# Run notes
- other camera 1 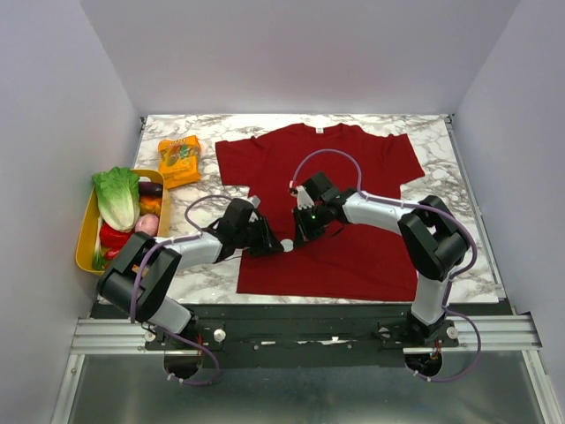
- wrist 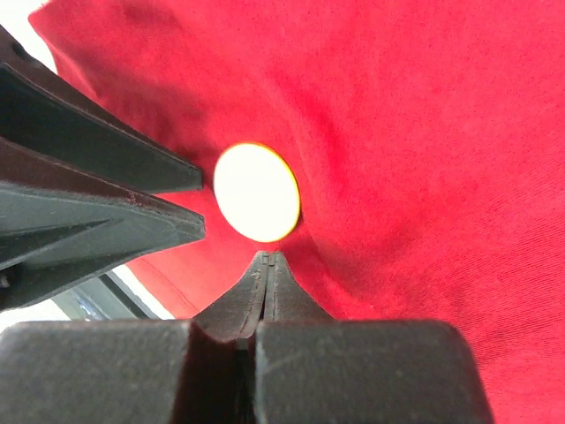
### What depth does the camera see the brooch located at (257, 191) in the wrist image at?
14.5 cm.

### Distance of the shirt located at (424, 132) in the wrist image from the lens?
10.6 cm.

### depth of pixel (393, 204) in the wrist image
11.9 cm.

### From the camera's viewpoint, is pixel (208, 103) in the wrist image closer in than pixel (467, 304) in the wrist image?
No.

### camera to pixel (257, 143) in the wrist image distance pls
13.9 cm.

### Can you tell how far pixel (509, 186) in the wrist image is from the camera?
10.0 cm.

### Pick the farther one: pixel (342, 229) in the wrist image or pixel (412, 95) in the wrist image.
Pixel (342, 229) in the wrist image.

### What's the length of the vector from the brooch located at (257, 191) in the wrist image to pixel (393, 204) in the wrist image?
5.6 cm.

